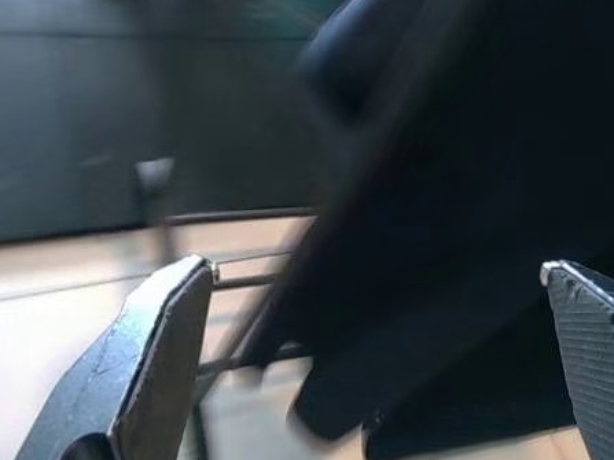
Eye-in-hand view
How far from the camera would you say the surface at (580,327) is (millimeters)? 95 mm or so.
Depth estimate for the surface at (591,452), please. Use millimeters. Roughly 89 mm from the viewpoint.
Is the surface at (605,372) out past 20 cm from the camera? No
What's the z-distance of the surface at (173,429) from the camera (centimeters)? 8.3 cm, roughly.
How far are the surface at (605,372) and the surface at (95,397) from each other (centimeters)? Roughly 7.4 cm in a straight line.
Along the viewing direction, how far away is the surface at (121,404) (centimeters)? About 7.3 cm.
